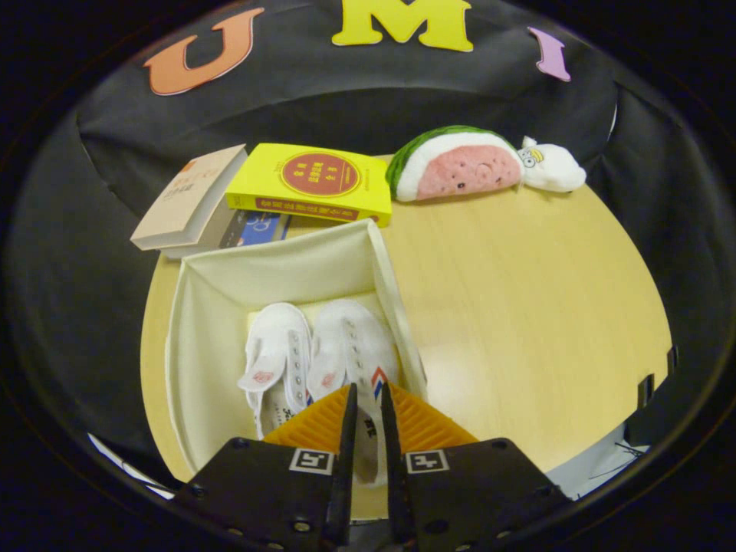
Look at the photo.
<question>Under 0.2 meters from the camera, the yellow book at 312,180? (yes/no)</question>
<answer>No</answer>
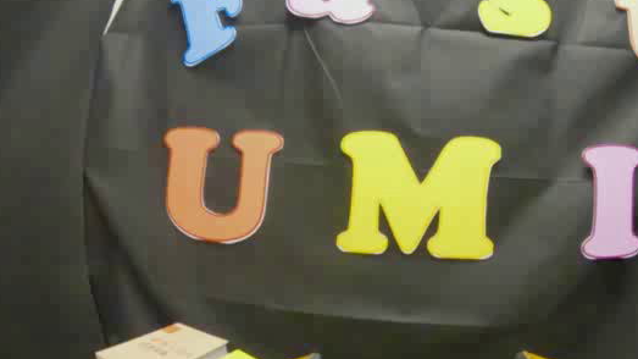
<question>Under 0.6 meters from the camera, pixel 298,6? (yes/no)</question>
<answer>No</answer>
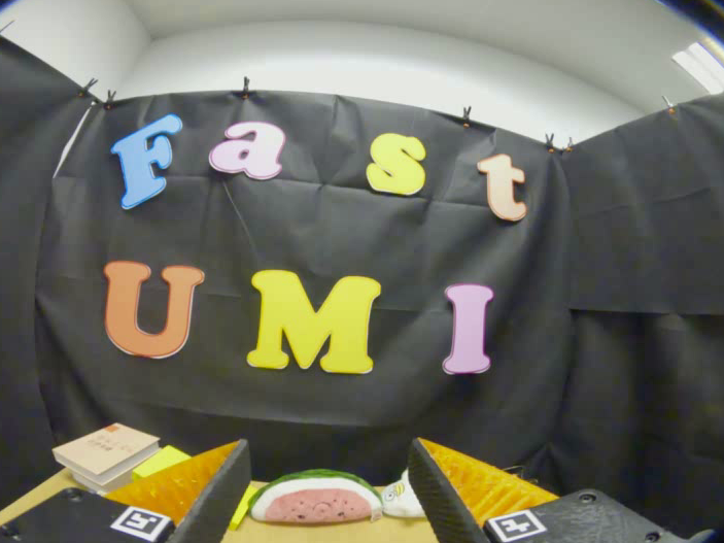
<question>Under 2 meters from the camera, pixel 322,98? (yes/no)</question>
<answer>Yes</answer>
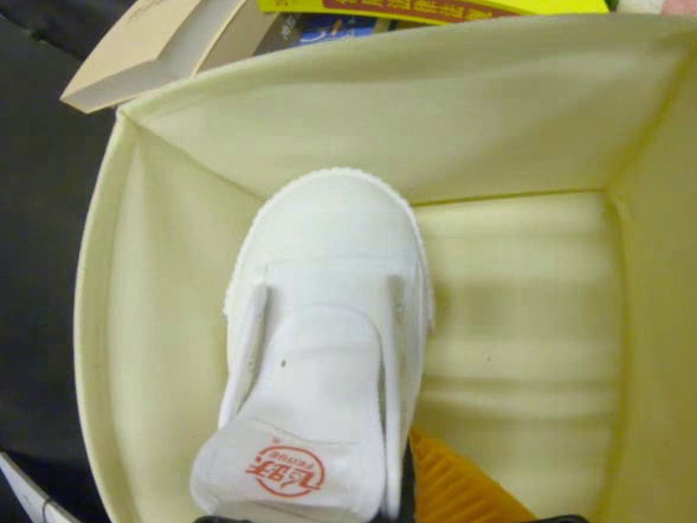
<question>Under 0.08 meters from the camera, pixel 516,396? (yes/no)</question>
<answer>No</answer>
